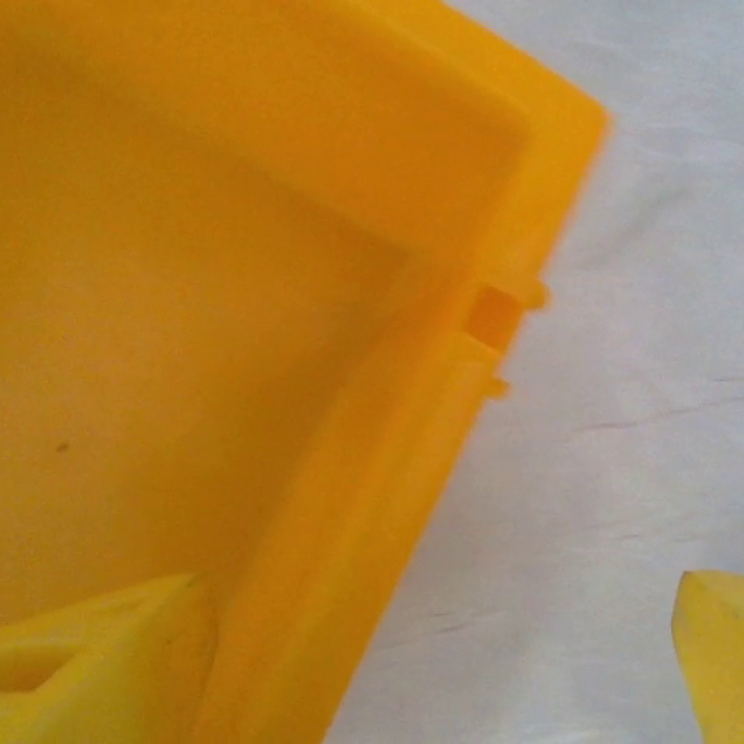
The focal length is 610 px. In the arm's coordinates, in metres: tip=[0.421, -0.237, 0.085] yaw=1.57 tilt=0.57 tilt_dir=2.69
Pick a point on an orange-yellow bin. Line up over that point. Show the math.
Orange-yellow bin: pixel (185, 310)
Spot straight below the gripper: (376, 529)
Gap right in the image ≈ -0.045 m
Gap up in the image ≈ 0.054 m
Image right, in the arm's axes = (cos(yaw), sin(yaw)) = (cos(1.57), sin(1.57)) = (0.001, 1.000)
Image up, in the arm's axes = (-sin(yaw), cos(yaw)) = (-1.000, 0.001)
Move = gap right × image right + gap up × image up = -0.045 × (0.001, 1.000) + 0.054 × (-1.000, 0.001) = (-0.054, -0.045) m
New position = tip + move = (0.421, -0.237) + (-0.054, -0.045) = (0.367, -0.282) m
Distance to move = √((-0.054)² + (-0.045)²) = 0.070 m
Lined up already (within 0.02 m)? 0.070 ≥ 0.02, so no
